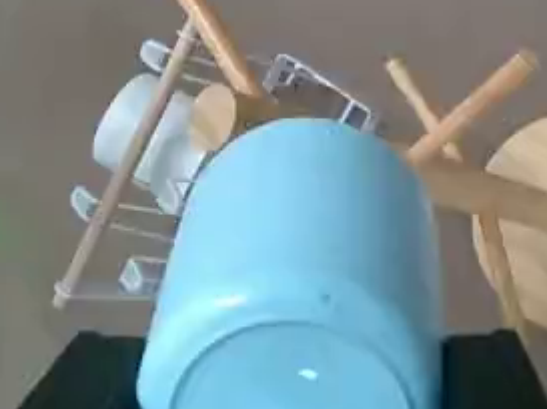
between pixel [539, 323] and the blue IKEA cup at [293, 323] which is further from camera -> pixel [539, 323]
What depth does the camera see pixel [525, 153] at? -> approx. 545 mm
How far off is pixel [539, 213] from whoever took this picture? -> approx. 472 mm
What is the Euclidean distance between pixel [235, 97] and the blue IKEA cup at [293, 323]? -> approx. 166 mm
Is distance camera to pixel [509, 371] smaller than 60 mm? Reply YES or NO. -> NO
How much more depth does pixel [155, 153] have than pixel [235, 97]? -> approx. 342 mm
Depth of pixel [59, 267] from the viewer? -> approx. 941 mm
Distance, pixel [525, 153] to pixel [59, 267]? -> approx. 593 mm
